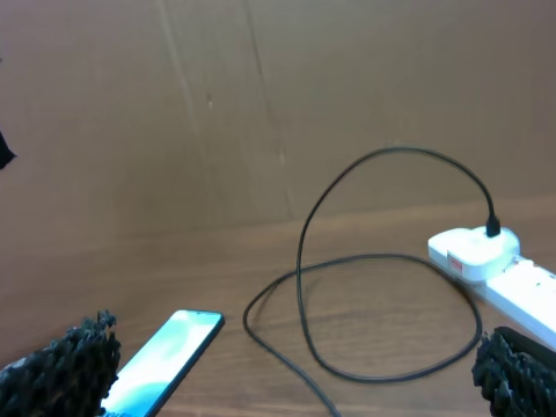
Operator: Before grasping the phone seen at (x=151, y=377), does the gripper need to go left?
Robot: Yes.
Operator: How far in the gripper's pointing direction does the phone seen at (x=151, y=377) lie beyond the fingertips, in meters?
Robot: Close to 0.198m.
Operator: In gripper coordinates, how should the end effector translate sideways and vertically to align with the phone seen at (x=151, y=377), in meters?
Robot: Shift 0.157m left and 0.240m down.
